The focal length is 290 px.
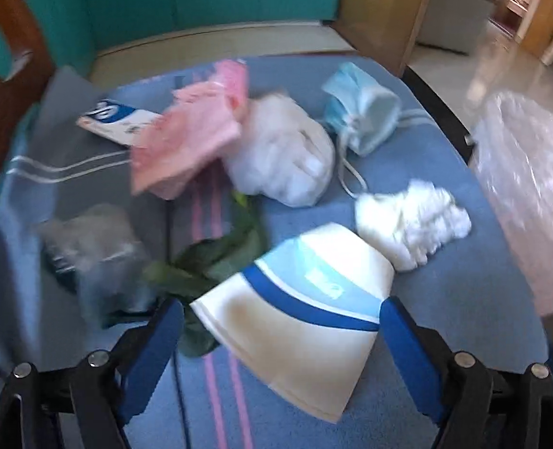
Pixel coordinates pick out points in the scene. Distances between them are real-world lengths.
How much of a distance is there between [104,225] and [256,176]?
90 millimetres

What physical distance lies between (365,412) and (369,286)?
7.5 centimetres

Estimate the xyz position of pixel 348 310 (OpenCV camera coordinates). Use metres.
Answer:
(0.034, 0.041, 0.133)

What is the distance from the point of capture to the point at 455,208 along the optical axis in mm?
167

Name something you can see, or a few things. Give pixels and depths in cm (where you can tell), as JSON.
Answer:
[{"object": "blue striped cloth", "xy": [292, 416], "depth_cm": 13.4}, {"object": "clear wrapper", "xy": [101, 250]}, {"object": "white plastic bag", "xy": [282, 154], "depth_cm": 16.5}, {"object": "blue-and-white card", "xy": [116, 118], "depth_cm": 22.2}, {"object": "flattened paper cup", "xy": [306, 312], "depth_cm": 13.4}, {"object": "blue face mask", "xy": [358, 107], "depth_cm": 19.8}]

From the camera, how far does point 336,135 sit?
222mm

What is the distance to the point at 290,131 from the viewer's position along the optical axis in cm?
16.8

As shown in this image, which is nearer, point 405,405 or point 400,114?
point 405,405

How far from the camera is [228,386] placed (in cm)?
14.2

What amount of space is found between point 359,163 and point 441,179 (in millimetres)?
75

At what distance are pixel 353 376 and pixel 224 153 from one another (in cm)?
14.1

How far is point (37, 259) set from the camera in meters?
0.173

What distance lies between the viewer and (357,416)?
133mm

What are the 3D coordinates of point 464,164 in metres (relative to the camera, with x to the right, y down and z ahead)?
(0.175, -0.056, 0.229)

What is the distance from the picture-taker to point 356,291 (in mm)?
135

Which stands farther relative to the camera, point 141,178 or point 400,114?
point 400,114

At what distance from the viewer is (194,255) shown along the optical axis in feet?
0.531

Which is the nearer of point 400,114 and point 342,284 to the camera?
point 342,284
